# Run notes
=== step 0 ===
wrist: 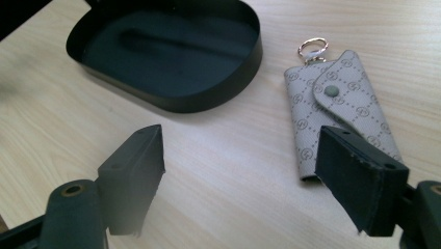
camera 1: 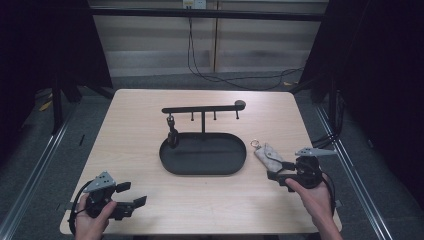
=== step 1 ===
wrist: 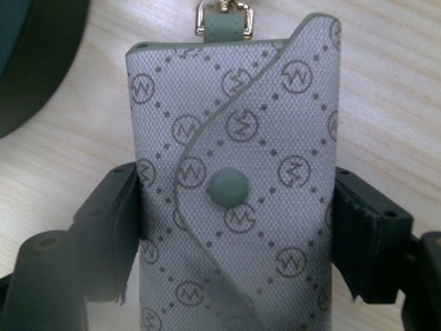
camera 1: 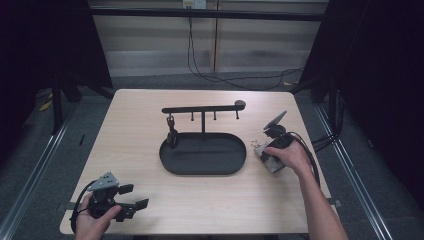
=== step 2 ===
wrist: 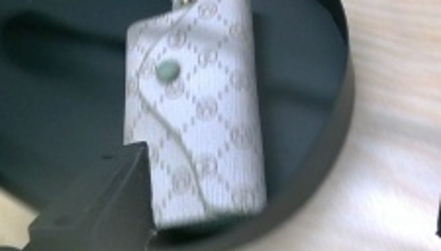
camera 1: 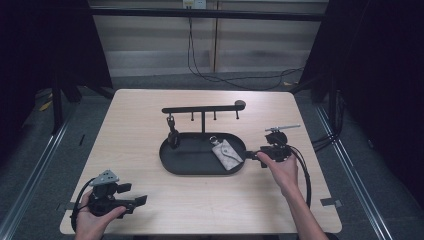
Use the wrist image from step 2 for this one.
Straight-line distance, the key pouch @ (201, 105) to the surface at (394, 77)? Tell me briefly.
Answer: ~8.2 centimetres
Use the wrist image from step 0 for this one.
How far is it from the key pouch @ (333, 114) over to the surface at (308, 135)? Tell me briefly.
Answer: About 2.4 centimetres, straight-line.
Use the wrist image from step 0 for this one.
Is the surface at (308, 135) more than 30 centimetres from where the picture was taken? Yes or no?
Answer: No
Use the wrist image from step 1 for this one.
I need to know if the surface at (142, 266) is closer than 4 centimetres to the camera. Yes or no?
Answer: No
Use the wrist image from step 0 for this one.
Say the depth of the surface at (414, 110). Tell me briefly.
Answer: Depth: 17.7 centimetres.
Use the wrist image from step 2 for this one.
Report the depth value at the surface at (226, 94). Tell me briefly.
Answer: 17.1 centimetres.
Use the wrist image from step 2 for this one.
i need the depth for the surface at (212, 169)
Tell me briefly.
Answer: I'd estimate 16.1 centimetres.
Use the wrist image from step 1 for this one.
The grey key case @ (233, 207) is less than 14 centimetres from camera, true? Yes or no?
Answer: Yes
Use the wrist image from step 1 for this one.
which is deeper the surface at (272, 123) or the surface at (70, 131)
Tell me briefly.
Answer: The surface at (70, 131) is the farther one.
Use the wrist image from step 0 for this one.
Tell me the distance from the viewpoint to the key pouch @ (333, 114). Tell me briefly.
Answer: Estimated at 16.8 centimetres.
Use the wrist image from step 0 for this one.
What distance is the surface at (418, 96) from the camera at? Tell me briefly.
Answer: It's 18.2 centimetres away.
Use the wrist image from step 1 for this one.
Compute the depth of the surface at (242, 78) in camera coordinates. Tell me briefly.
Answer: Around 7.6 centimetres.
